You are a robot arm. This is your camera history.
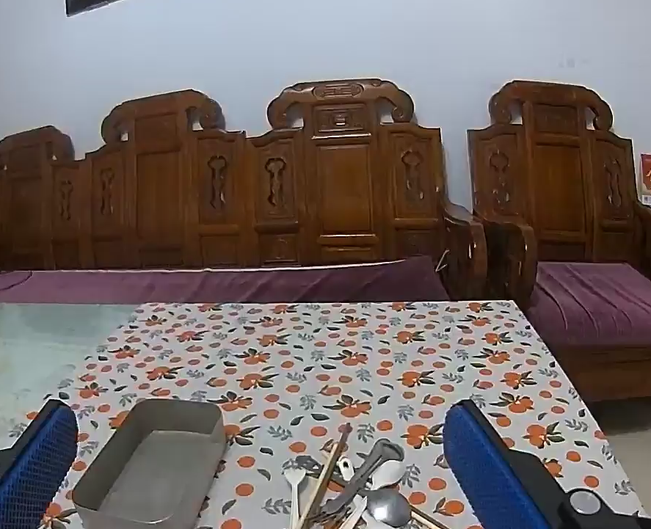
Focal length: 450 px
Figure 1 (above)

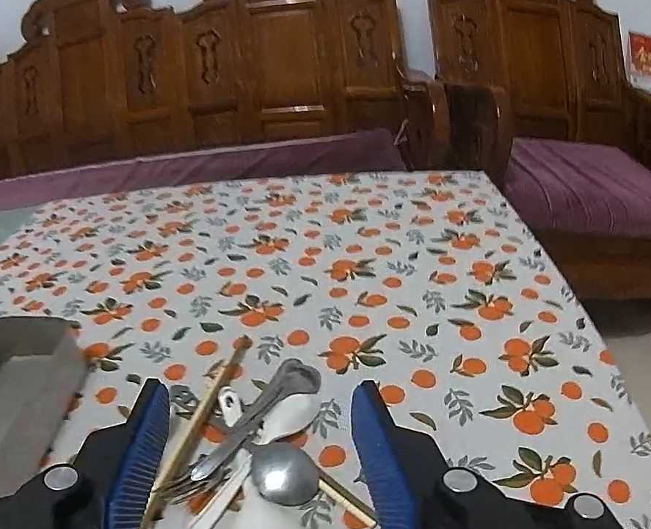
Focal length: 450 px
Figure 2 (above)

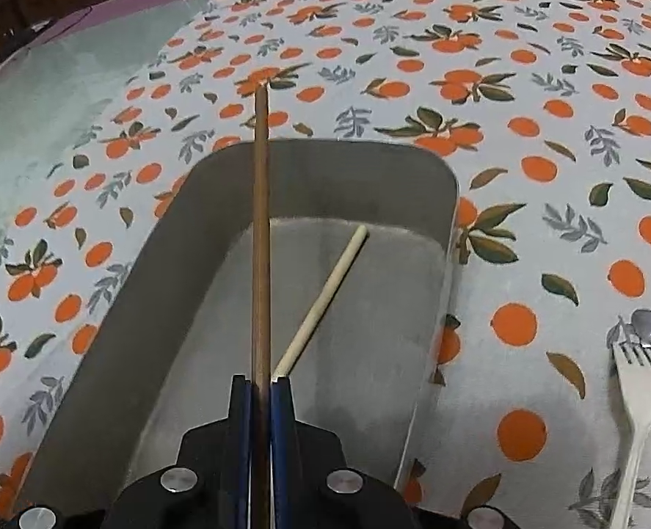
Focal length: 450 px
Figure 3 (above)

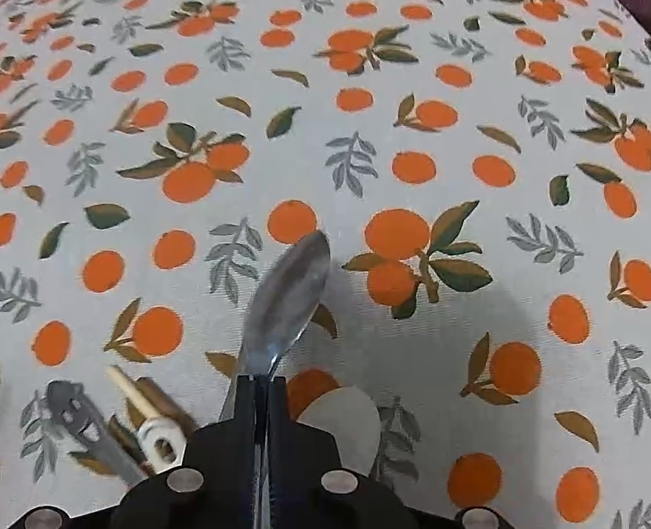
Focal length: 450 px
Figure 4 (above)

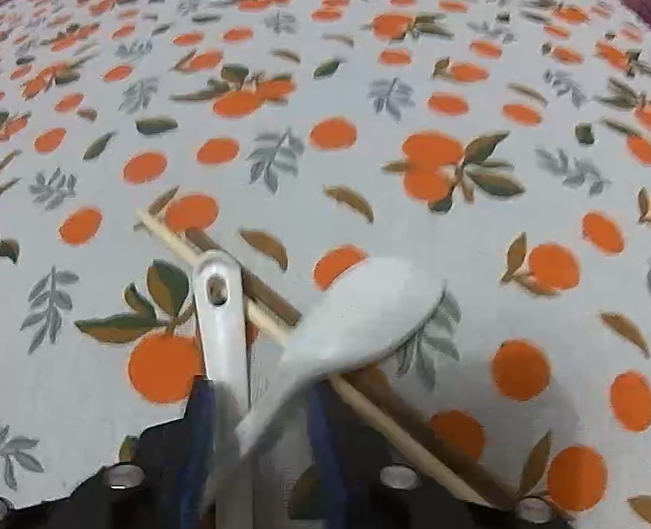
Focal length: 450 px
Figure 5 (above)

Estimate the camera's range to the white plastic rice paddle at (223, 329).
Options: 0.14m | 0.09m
0.14m
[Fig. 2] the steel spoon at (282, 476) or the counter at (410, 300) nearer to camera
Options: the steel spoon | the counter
the steel spoon
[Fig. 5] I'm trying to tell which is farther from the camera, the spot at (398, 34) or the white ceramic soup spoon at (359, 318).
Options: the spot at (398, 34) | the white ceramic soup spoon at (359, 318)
the spot at (398, 34)
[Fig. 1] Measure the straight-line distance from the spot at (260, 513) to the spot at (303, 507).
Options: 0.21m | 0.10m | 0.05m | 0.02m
0.05m
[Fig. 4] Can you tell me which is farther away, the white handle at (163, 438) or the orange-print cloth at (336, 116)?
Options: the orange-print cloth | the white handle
the orange-print cloth
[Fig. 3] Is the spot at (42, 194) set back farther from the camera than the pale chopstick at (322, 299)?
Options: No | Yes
Yes
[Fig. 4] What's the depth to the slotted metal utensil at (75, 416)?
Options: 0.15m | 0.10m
0.15m
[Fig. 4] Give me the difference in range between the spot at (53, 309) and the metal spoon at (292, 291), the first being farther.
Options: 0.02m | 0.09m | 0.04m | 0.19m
0.04m
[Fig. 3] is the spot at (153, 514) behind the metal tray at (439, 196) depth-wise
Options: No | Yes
No
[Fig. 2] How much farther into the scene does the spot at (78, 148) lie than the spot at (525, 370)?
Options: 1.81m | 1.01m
1.01m
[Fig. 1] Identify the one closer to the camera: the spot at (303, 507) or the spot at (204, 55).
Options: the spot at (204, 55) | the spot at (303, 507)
the spot at (303, 507)
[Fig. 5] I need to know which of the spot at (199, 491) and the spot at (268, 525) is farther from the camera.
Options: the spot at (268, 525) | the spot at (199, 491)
the spot at (268, 525)
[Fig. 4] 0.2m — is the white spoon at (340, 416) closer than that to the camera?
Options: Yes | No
Yes
